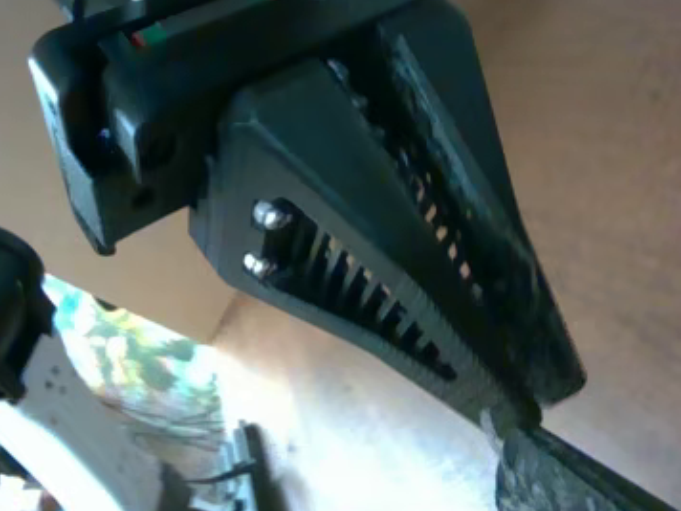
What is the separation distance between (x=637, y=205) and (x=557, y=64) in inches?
7.26

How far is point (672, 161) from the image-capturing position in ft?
1.274

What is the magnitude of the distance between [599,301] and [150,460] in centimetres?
34.1

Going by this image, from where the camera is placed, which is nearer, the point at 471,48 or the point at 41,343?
the point at 471,48

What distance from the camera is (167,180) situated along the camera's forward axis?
0.396 feet

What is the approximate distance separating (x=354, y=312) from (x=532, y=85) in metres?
0.466

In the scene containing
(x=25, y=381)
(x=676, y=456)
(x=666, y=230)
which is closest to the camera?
(x=676, y=456)

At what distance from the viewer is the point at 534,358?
12.7 centimetres

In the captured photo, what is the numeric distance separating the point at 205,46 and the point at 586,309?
1.112ft

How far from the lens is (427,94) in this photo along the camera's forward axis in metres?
0.121

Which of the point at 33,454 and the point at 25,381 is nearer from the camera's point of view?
the point at 25,381

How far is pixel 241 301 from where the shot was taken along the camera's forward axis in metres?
1.002

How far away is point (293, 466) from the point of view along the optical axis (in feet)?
2.028

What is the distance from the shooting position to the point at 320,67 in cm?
11.4

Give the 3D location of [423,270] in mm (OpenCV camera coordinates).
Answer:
(14, 3, 114)

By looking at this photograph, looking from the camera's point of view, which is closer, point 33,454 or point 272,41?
point 272,41

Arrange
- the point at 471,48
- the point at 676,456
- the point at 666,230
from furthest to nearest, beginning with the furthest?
the point at 666,230 > the point at 676,456 > the point at 471,48

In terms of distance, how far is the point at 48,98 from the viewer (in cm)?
10.5

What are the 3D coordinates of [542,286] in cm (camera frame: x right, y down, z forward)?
(3.7, 0.5, 12.3)

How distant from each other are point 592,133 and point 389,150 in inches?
14.64

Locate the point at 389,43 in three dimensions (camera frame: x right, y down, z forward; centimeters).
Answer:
(0.9, -4.1, 12.1)

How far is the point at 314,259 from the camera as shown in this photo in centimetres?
14.2

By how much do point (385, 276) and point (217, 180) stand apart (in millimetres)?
39
